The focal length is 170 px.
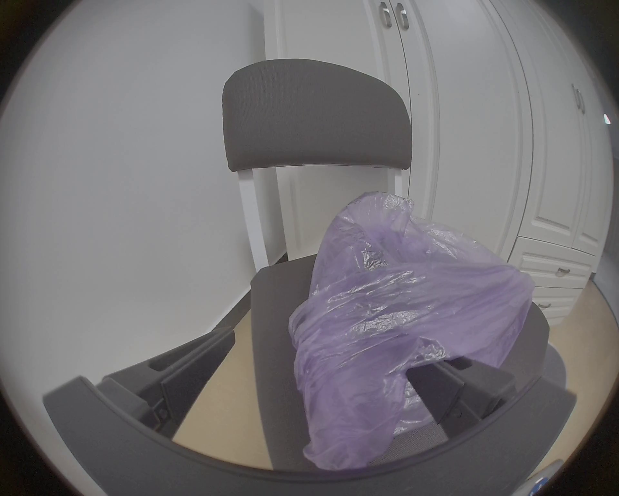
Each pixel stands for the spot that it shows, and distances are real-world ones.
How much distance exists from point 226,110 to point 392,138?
310mm

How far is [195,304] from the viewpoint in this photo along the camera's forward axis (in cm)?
50.8

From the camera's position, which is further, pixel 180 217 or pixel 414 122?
pixel 180 217

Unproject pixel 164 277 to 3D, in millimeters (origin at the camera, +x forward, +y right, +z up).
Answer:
(401, -434, -85)

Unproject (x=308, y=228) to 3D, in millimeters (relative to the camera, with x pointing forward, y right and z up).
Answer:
(562, -3, 71)

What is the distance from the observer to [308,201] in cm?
51.8

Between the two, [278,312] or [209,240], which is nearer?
[278,312]

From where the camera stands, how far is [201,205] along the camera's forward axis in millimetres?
504

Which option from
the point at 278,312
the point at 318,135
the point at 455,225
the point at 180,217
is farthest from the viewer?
the point at 180,217

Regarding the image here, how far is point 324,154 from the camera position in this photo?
0.826 ft

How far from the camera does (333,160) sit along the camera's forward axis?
0.872 feet

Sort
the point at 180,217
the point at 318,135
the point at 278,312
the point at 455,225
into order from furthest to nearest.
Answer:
the point at 180,217, the point at 455,225, the point at 318,135, the point at 278,312

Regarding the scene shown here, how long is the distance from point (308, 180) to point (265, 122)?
0.287 m

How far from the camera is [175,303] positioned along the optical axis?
17.21 inches

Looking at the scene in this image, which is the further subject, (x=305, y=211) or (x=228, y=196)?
(x=228, y=196)

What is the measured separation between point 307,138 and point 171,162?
1.320ft

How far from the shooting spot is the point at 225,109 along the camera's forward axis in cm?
19.3

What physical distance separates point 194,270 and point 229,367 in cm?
38.0

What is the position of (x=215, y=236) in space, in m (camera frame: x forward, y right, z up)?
(0.578, -0.353, 0.047)

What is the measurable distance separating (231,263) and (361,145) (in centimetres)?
63.7

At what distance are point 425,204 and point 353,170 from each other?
8.68 inches

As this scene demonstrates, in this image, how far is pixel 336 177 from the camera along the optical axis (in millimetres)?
452

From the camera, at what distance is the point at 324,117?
228 mm
